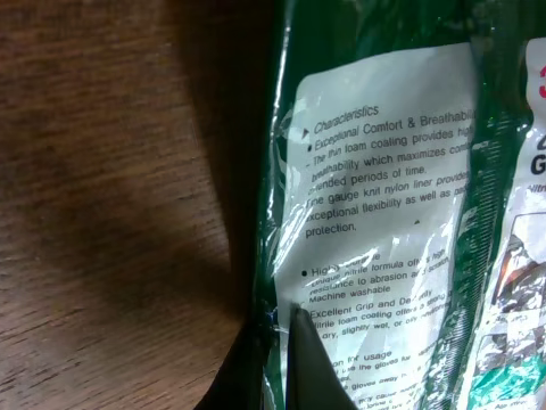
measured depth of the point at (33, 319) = 72 mm.
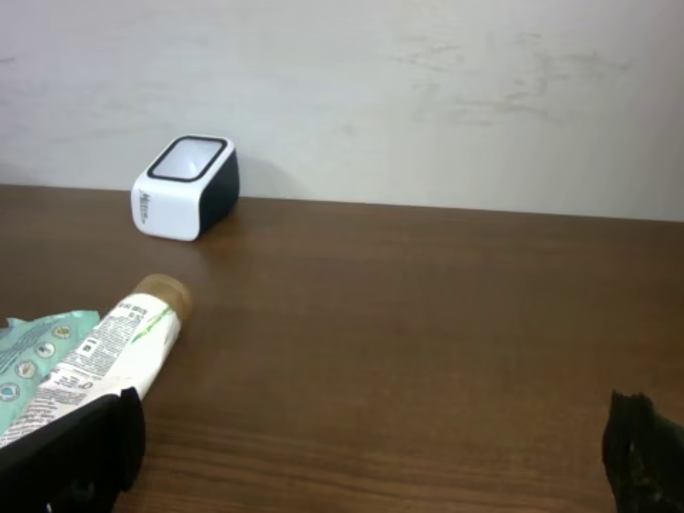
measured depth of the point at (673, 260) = 494 mm.
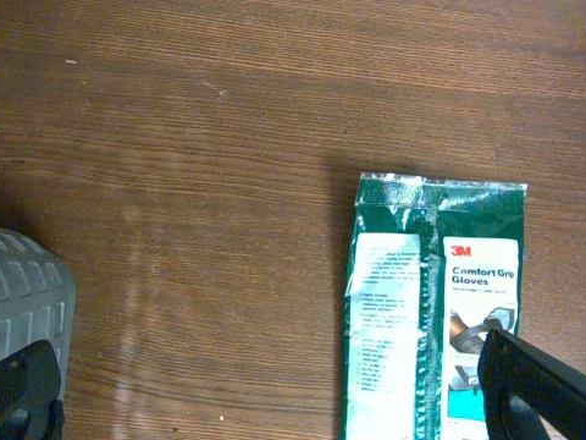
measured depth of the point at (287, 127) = 320 mm.
